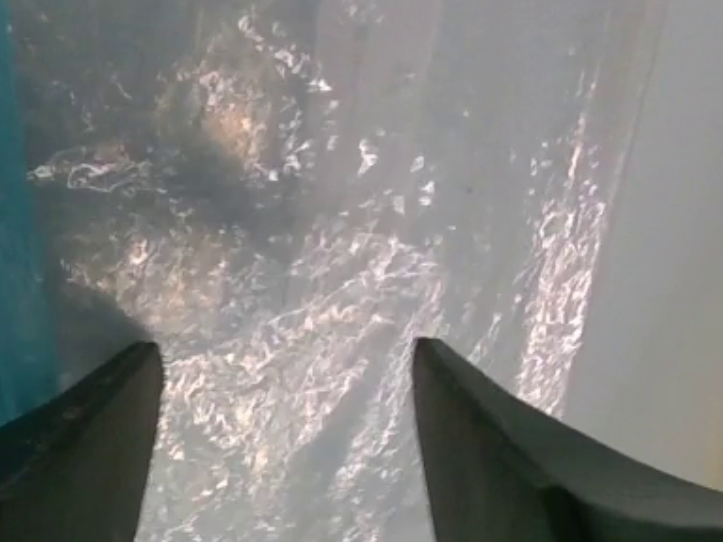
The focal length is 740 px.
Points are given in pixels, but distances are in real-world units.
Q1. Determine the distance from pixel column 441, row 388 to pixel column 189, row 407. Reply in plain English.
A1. Close to 6.3 centimetres.

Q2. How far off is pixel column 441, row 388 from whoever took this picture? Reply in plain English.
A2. Close to 12.4 centimetres.

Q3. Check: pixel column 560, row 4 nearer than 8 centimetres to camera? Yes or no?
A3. No

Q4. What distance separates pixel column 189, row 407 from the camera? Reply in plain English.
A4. It's 15.9 centimetres away.

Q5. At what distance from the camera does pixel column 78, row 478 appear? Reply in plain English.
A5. Roughly 9.1 centimetres from the viewpoint.

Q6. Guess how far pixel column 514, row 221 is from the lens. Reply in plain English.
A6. The camera is 21.4 centimetres from pixel column 514, row 221.

